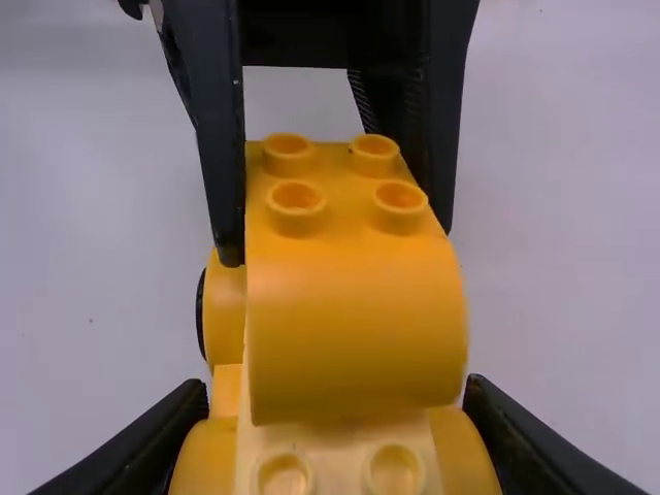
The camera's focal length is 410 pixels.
Query: 70 mm wide hole, the yellow block seen at (356, 311) pass or not
Write 1 for yes and 0 for no.
Result: 1
Query: How far from the camera would you say the yellow block seen at (356, 311) is? No need to be exact. Answer in a sentence.
Result: In this image, the depth of the yellow block seen at (356, 311) is roughly 55 mm.
